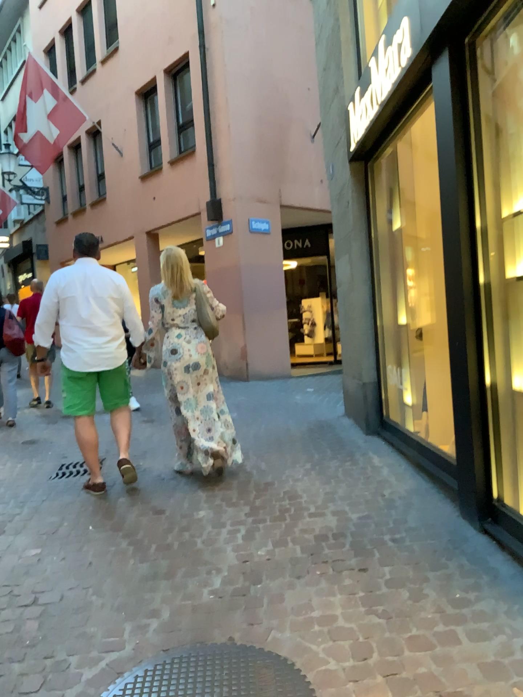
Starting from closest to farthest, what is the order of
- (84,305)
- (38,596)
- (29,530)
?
(38,596)
(29,530)
(84,305)

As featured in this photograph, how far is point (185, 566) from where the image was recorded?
9.27 feet

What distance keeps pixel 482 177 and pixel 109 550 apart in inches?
108

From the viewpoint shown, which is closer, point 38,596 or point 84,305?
point 38,596

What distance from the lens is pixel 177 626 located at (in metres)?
2.33

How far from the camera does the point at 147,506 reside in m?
3.69

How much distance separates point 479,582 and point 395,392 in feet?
7.35

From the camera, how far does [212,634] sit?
7.41ft

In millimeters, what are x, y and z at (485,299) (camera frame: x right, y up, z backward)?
(1127, 208, -2918)

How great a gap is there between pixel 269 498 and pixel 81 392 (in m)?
1.45

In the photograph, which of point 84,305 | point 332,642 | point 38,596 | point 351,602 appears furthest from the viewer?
point 84,305

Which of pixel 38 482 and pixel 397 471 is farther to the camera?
pixel 38 482

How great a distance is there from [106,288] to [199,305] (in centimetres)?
66

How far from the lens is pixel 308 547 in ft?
9.59

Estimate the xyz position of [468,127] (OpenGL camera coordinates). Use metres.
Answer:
(1.04, 1.06, -2.90)

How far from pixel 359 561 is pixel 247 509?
3.15 feet

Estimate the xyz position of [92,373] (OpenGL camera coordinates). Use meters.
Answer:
(-1.15, -0.22, -3.98)

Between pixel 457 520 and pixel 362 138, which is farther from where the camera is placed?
pixel 362 138

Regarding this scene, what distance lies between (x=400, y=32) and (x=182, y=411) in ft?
8.93

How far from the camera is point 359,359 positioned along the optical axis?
497cm

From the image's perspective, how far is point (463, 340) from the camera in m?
2.94

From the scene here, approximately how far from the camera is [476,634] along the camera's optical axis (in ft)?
6.88

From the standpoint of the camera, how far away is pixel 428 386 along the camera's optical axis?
367 centimetres
